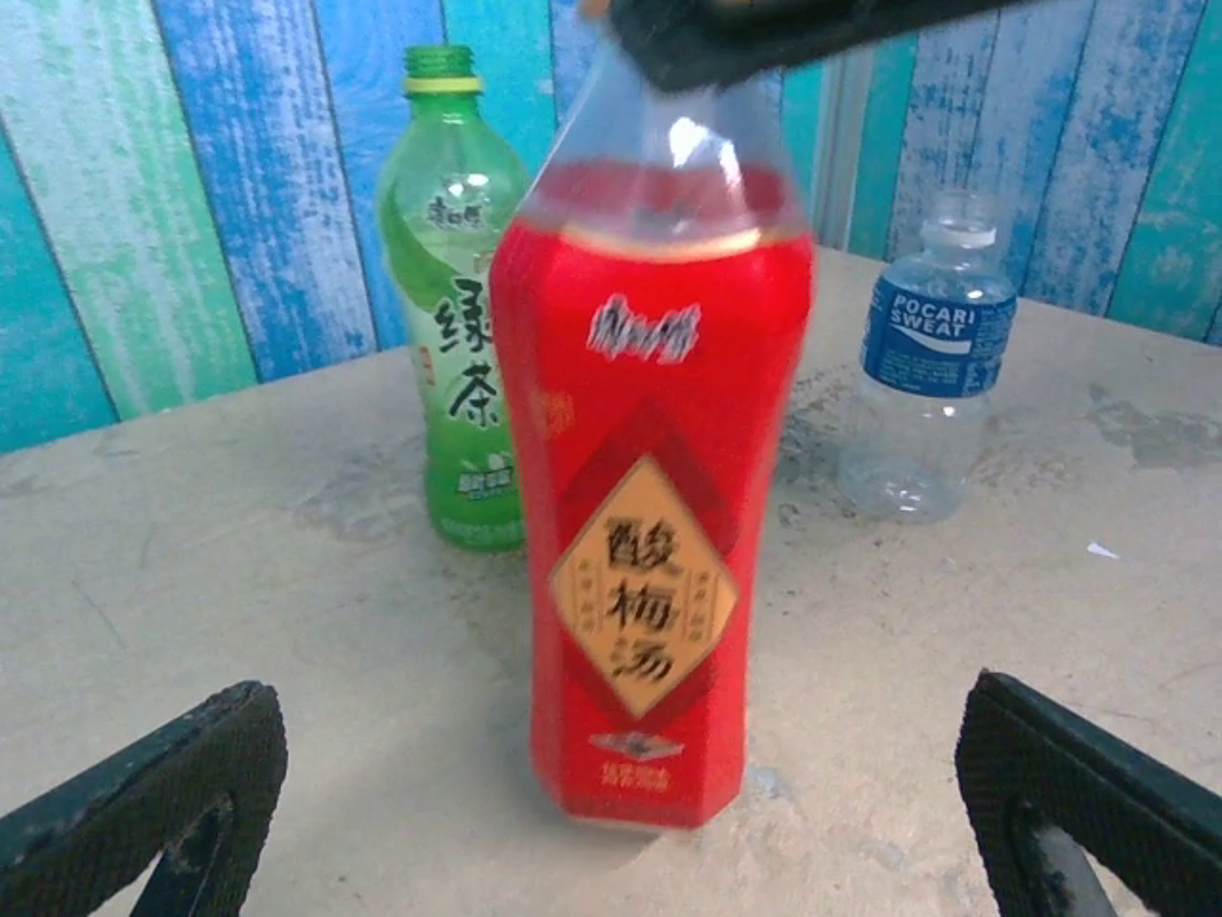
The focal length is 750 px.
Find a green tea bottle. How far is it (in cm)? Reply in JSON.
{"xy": [459, 306], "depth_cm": 30.3}
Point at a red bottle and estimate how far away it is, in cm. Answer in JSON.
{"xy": [659, 497], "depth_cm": 14.1}
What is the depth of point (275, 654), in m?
0.309
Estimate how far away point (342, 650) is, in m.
0.311
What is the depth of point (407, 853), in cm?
23.5
